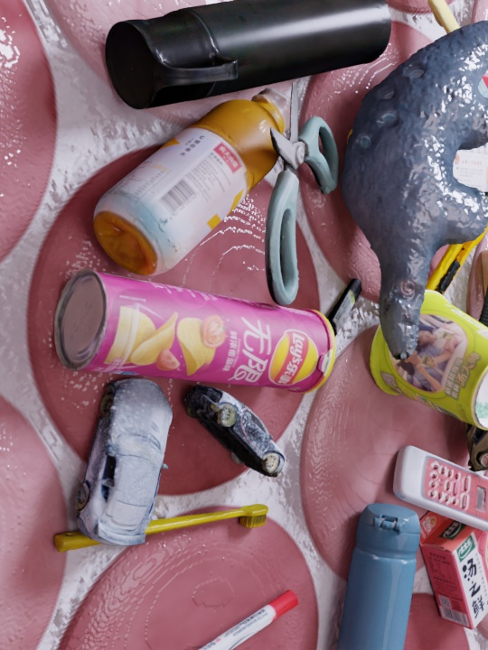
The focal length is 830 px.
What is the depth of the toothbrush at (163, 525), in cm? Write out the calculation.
Edges: (53, 544), (268, 512)
Physical size across the view ≈ 16.8 cm
Size in the image = √((268 - 53)² + (544 - 512)²) = 217 px
Distance from the camera = focal length · physical size / size in the image = 830 · 16.8 / 217 = 64.3 cm
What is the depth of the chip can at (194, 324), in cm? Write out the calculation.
Edges: (54, 317), (334, 347)
Physical size across the view ≈ 21.1 cm
Size in the image = √((334 - 54)² + (347 - 317)²) = 282 px
Distance from the camera = focal length · physical size / size in the image = 830 · 21.1 / 282 = 62.1 cm
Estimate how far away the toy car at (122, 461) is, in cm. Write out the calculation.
Edges: (143, 378), (107, 544)
Physical size across the view ≈ 12.3 cm
Size in the image = √((143 - 107)² + (544 - 378)²) = 170 px
Distance from the camera = focal length · physical size / size in the image = 830 · 12.3 / 170 = 60.1 cm
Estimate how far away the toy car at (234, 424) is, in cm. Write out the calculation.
Edges: (191, 386), (281, 471)
Physical size across the view ≈ 9.9 cm
Size in the image = √((281 - 191)² + (471 - 386)²) = 124 px
Distance from the camera = focal length · physical size / size in the image = 830 · 9.9 / 124 = 66.3 cm
